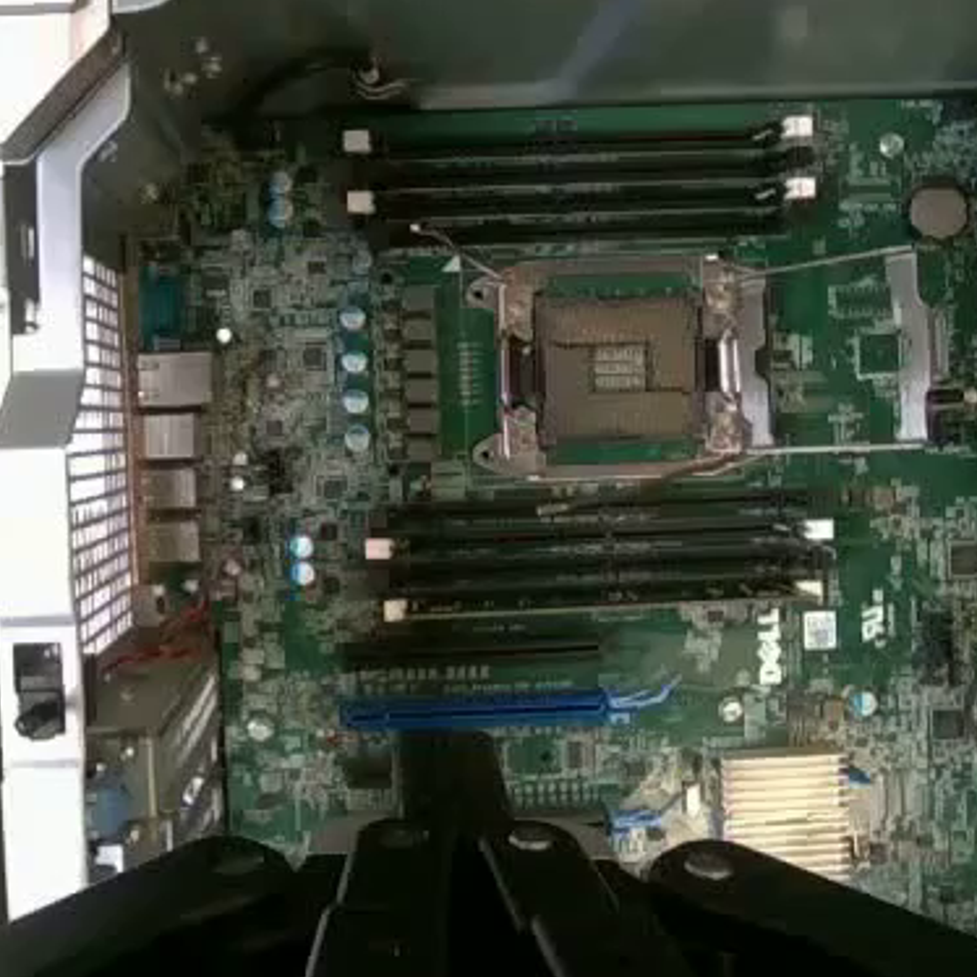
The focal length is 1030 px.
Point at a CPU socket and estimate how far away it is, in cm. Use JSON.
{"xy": [625, 356], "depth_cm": 35.4}
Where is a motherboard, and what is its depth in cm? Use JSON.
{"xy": [591, 434], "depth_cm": 35.4}
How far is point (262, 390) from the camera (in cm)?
35.6
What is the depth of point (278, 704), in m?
0.360
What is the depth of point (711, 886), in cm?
9.8
